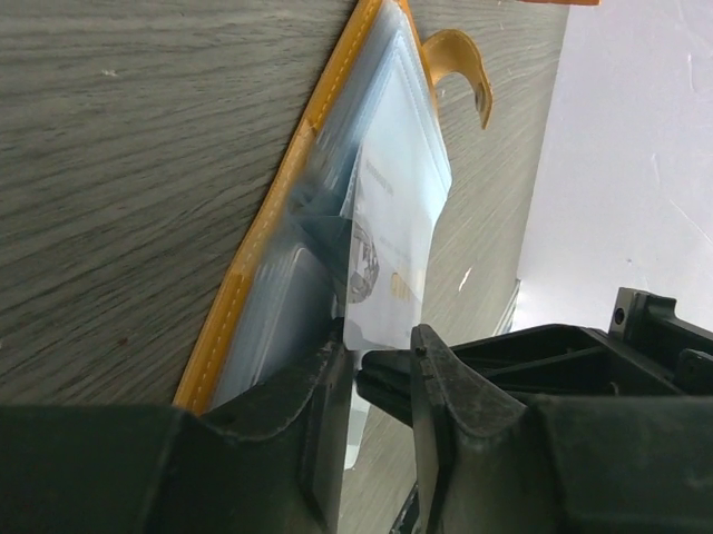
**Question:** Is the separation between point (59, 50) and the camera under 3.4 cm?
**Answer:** Nope

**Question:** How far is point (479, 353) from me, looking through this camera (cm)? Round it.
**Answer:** It's 17 cm away.

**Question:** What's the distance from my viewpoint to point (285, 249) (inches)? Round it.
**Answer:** 5 in.

